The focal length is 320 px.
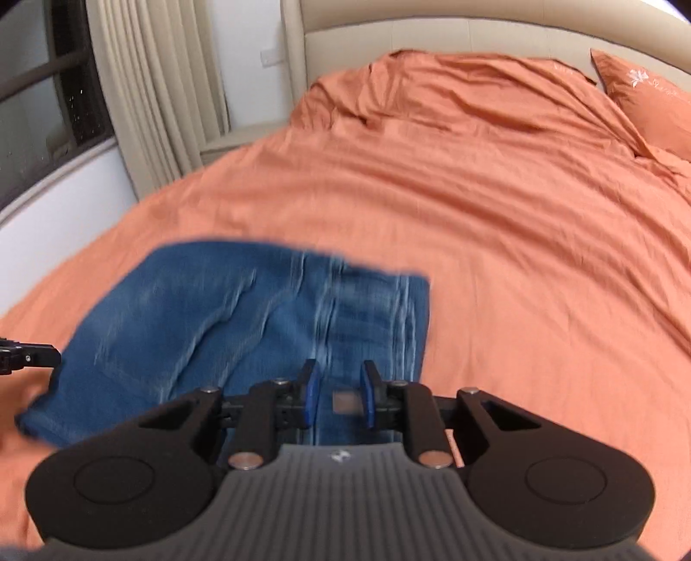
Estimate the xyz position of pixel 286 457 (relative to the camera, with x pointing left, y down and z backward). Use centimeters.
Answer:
(1.2, 3.3, -5.7)

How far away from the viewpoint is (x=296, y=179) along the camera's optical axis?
44.0cm

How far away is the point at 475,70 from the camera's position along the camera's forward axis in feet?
2.062

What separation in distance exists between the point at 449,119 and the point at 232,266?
610 millimetres

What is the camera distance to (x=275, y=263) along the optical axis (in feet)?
0.888

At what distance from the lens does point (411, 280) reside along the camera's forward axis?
0.255 metres

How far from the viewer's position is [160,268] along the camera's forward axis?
311 mm

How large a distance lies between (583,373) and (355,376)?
169 mm

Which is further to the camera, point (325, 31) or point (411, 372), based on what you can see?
point (325, 31)

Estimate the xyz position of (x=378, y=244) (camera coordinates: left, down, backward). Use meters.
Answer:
(-0.034, -0.047, -0.326)

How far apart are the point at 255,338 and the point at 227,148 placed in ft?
4.196

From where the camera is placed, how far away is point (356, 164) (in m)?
0.459

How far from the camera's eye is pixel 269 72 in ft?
4.120

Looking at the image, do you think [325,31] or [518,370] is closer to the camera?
[518,370]

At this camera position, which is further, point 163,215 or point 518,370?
point 163,215

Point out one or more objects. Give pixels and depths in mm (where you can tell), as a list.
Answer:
- jeans [242, 318]: 219 mm
- headboard [431, 29]: 800 mm
- orange pillow [649, 103]

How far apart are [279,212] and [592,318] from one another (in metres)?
0.369

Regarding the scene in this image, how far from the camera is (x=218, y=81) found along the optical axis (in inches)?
50.88
